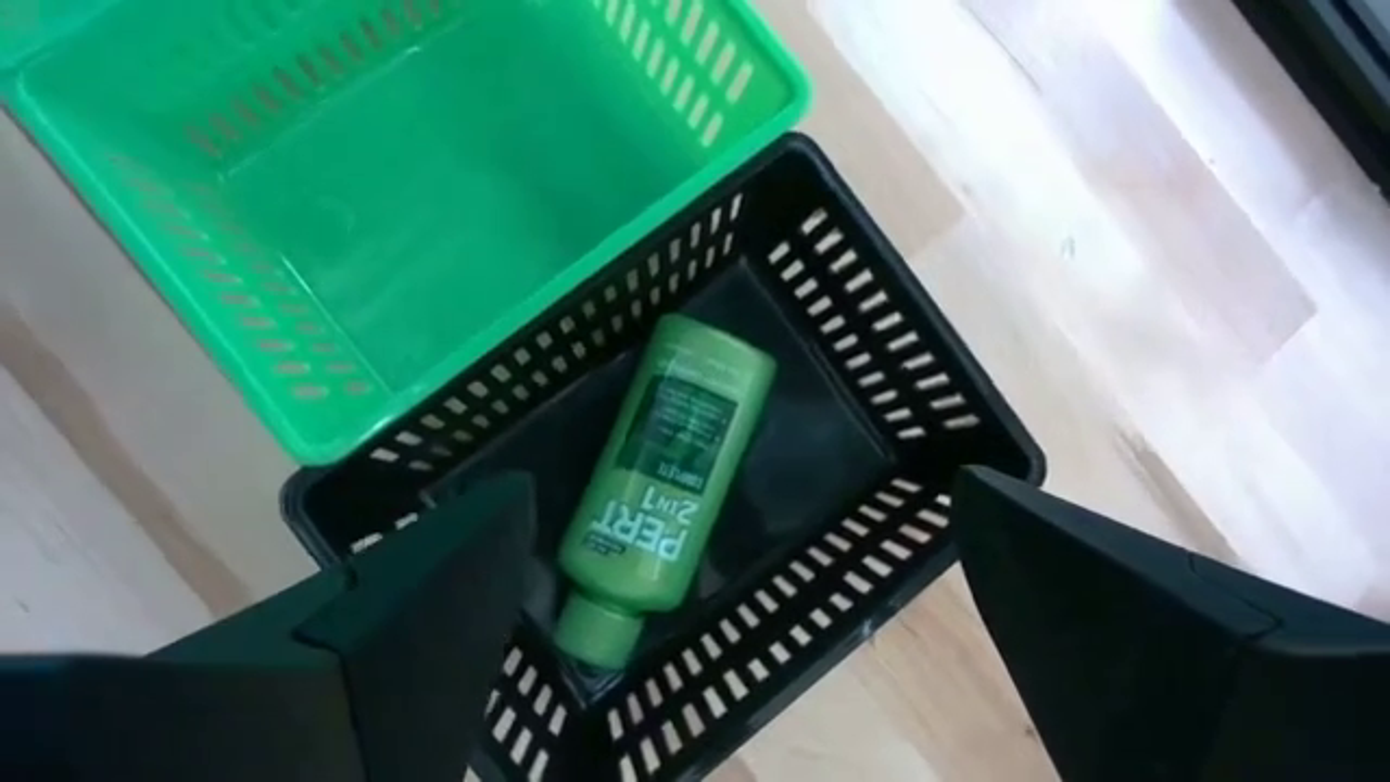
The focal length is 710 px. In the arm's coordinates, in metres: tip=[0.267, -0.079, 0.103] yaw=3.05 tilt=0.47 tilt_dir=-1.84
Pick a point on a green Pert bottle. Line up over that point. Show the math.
Green Pert bottle: pixel (663, 465)
Going straight down, the gripper lands at: (700, 489)
Error right in the picture ≈ -0.011 m
Error up in the picture ≈ 0.006 m
Picture right, in the arm's axes = (cos(yaw), sin(yaw)) = (cos(3.05), sin(3.05)) = (-0.996, 0.091)
Picture up, in the arm's axes = (-sin(yaw), cos(yaw)) = (-0.091, -0.996)
Move = error right × picture right + error up × picture up = -0.011 × (-0.996, 0.091) + 0.006 × (-0.091, -0.996) = (0.010, -0.007) m
New position = tip + move = (0.267, -0.079) + (0.010, -0.007) = (0.277, -0.086) m
Distance to move = √(0.010² + (-0.007)²) = 0.012 m
Lined up before moving (within 0.02 m)? 0.012 < 0.02, so yes
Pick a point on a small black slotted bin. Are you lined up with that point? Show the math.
Small black slotted bin: pixel (869, 326)
Going straight down, the gripper lands at: (700, 489)
Error right in the picture ≈ 0.048 m
Error up in the picture ≈ 0.047 m
Picture right, in the arm's axes = (cos(yaw), sin(yaw)) = (cos(3.05), sin(3.05)) = (-0.996, 0.091)
Picture up, in the arm's axes = (-sin(yaw), cos(yaw)) = (-0.091, -0.996)
Move = error right × picture right + error up × picture up = 0.048 × (-0.996, 0.091) + 0.047 × (-0.091, -0.996) = (-0.052, -0.042) m
New position = tip + move = (0.267, -0.079) + (-0.052, -0.042) = (0.215, -0.121) m
Distance to move = √((-0.052)² + (-0.042)²) = 0.067 m
Lined up (within 0.02 m)? 0.067 ≥ 0.02, so no
